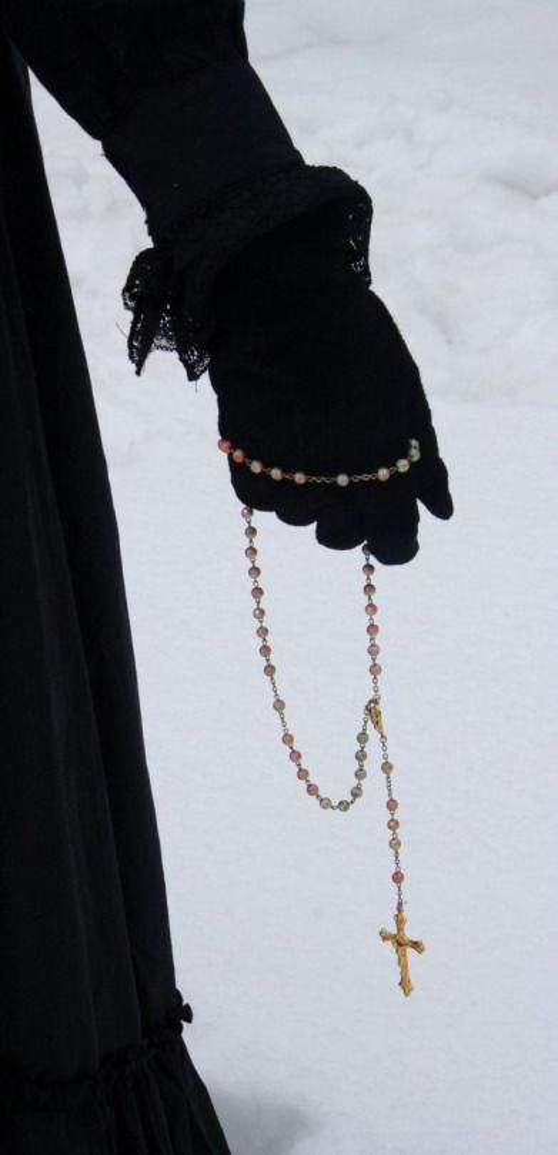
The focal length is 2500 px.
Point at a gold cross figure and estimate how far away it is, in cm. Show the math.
Location: (403, 950)
Edges: (397, 911), (408, 994)
Span in the image = √((408 - 397)² + (994 - 911)²) = 84 px
Real span ≈ 4.3 cm
Distance from the camera = focal length · real span / span in the image = 2500 · 4.3 / 84 = 128.0 cm
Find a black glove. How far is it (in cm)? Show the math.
Location: (323, 392)
Edges: (263, 235), (388, 563)
Span in the image = √((388 - 263)² + (563 - 235)²) = 351 px
Real span ≈ 13.8 cm
Distance from the camera = focal length · real span / span in the image = 2500 · 13.8 / 351 = 98.3 cm
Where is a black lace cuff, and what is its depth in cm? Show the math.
Location: (214, 241)
Edges: (129, 332), (346, 173)
Span in the image = √((346 - 129)² + (332 - 173)²) = 269 px
Real span ≈ 10.4 cm
Distance from the camera = focal length · real span / span in the image = 2500 · 10.4 / 269 = 96.7 cm
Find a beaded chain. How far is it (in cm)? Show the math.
Location: (371, 703)
Edges: (298, 472), (406, 994)
Span in the image = √((406 - 298)² + (994 - 472)²) = 533 px
Real span ≈ 25.8 cm
Distance from the camera = focal length · real span / span in the image = 2500 · 25.8 / 533 = 121.0 cm
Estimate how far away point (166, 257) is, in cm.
96.3
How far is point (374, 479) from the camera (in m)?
0.999
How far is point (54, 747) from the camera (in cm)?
101.2
